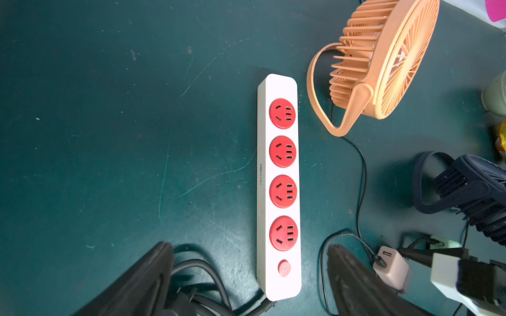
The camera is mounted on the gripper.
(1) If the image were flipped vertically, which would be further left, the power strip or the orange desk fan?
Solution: The power strip.
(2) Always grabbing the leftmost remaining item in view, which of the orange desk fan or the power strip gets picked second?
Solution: The orange desk fan.
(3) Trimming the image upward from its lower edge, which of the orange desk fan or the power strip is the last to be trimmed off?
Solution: The orange desk fan.
